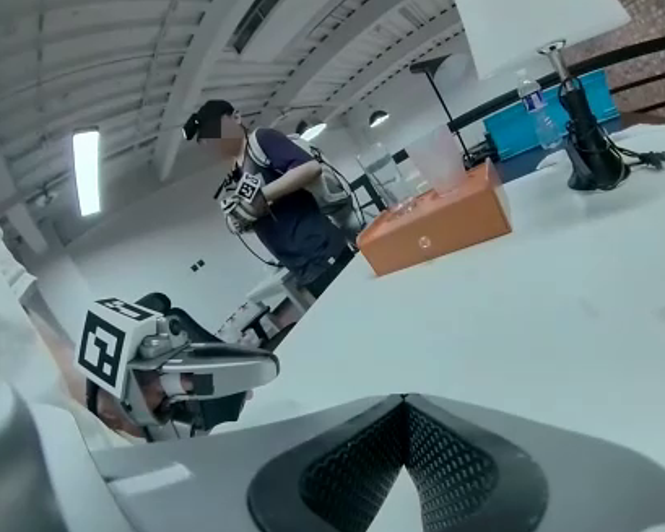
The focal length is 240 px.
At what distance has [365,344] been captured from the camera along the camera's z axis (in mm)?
289

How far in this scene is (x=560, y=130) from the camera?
0.467m

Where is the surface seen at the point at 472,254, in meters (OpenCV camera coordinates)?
(0.184, -0.017, 0.292)

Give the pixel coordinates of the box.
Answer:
(436,231)

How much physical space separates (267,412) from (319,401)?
9.9 cm

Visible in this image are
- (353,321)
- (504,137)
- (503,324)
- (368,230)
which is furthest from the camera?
(504,137)

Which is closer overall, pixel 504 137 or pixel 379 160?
pixel 379 160

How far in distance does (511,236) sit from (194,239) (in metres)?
4.253

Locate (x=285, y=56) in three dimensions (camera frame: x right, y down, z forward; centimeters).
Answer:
(-81.8, -287.3, 293.6)

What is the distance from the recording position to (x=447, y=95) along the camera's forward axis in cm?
432.5

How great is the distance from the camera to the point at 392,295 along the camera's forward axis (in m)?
0.345

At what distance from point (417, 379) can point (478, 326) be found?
7.3 centimetres

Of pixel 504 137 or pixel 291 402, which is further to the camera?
pixel 504 137

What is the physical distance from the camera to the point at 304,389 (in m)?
0.291

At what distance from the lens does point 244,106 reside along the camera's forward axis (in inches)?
143.31

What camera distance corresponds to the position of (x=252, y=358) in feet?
0.748

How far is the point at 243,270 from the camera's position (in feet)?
13.480

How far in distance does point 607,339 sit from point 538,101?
669 mm
